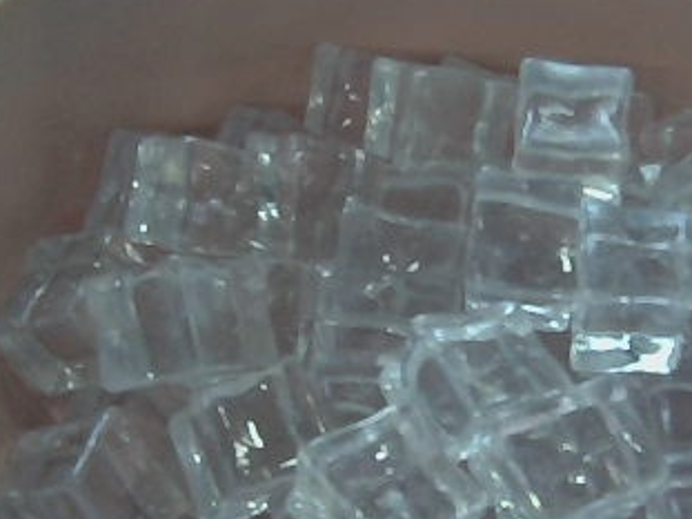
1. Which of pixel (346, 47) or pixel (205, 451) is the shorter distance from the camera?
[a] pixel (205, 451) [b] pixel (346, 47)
[a]
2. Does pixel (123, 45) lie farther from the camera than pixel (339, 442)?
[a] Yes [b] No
[a]
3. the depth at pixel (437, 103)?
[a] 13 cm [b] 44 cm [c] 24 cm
[c]
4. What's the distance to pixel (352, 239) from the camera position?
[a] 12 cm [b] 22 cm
[b]
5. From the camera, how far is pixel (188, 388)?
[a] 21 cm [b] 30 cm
[a]
